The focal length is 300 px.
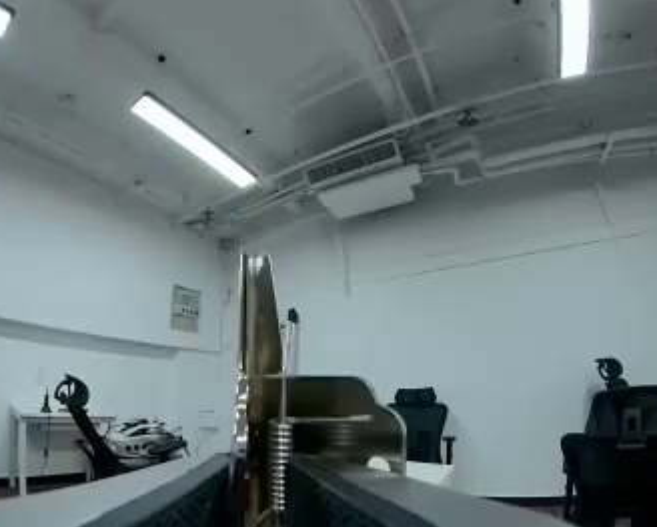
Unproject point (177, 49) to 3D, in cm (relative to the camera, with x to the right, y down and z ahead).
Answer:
(-240.0, -389.6, 453.0)

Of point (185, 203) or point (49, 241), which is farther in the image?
point (185, 203)

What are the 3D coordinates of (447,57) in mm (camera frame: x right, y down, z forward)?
(2417, -3990, 5604)

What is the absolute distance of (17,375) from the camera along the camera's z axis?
3.671 m

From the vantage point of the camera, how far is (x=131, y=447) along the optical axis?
291.9 cm

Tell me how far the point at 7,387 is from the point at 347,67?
8.963 m

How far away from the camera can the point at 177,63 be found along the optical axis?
15.645 ft

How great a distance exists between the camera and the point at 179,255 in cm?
812.9

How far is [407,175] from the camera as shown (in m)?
6.448

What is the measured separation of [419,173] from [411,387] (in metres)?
4.423

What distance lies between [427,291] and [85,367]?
7.842 metres

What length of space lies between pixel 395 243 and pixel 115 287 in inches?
269.70

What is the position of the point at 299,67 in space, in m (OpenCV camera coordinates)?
(-0.397, -3.691, 5.428)

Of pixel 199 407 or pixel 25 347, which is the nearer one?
pixel 25 347

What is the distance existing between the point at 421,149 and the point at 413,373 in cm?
469.0

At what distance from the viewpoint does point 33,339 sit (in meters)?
4.148

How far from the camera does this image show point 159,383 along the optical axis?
6630mm

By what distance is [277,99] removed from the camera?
19.714 ft

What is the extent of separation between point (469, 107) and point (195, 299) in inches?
314.19

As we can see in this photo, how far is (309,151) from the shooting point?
7.504 metres

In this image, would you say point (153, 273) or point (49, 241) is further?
point (153, 273)
